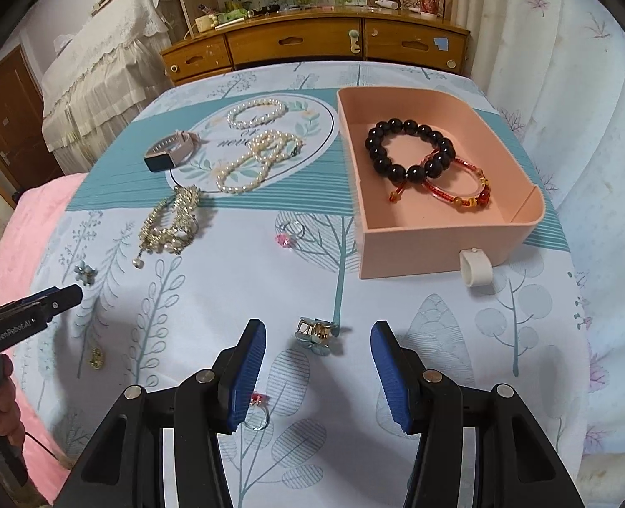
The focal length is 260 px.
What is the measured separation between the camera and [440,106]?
0.683ft

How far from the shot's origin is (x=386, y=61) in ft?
2.17

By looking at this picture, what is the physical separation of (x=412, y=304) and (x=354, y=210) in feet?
0.23

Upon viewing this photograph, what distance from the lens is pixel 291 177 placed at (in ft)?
0.69

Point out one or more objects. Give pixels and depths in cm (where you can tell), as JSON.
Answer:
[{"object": "pink-stone ring", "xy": [288, 233]}, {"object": "black bead bracelet", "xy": [408, 152]}, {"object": "wooden desk", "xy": [316, 44]}, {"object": "small gold earring", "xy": [95, 357]}, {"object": "red stone", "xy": [258, 411], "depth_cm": 12.1}, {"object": "red cord bracelet", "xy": [459, 186]}]

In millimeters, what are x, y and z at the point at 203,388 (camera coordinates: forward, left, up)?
(68, 35, -42)

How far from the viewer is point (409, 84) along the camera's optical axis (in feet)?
0.99

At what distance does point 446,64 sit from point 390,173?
0.81 m

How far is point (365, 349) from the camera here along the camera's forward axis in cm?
13.3

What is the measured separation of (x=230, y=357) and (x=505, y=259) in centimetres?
17.6

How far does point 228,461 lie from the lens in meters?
0.10

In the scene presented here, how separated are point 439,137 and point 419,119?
1.86 inches

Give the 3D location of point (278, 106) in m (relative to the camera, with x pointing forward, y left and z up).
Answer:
(0.279, 0.042, 0.185)

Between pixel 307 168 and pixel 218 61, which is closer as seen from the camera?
pixel 307 168

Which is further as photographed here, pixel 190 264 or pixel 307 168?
pixel 307 168

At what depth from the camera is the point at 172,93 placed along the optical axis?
1.371 ft

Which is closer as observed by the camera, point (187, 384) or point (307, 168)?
point (187, 384)

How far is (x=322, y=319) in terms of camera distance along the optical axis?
5.71 inches
